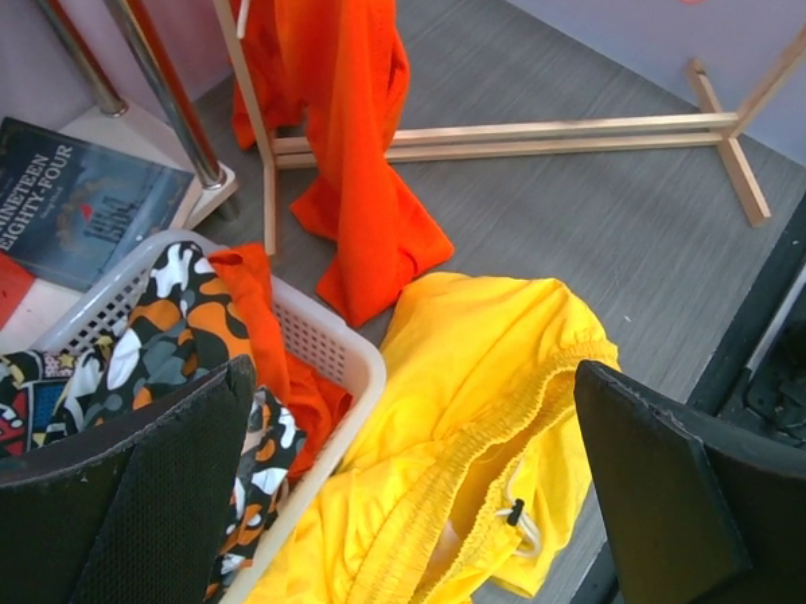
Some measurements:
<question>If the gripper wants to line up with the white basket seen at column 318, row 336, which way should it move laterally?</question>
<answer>left</answer>
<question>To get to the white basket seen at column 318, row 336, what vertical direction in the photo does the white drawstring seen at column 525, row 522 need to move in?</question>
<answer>up</answer>
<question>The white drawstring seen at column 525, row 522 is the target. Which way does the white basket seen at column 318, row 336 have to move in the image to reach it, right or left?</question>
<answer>right</answer>
